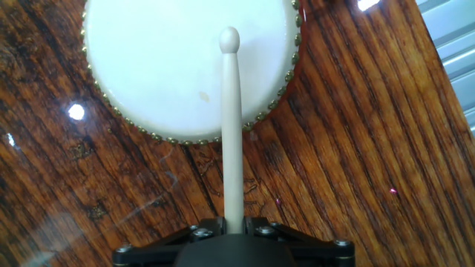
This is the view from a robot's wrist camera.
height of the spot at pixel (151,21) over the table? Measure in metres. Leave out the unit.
0.114

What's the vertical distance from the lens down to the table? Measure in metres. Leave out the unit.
0.366

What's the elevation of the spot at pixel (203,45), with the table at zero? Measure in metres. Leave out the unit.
0.116

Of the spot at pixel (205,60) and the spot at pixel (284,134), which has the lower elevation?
spot at pixel (284,134)

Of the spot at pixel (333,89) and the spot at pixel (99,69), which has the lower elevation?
spot at pixel (333,89)

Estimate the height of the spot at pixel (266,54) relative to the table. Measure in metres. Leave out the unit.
0.115

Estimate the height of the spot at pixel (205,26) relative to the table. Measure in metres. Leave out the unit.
0.116

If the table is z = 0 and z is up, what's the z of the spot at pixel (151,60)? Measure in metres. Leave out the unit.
0.115

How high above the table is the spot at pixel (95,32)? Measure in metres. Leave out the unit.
0.112

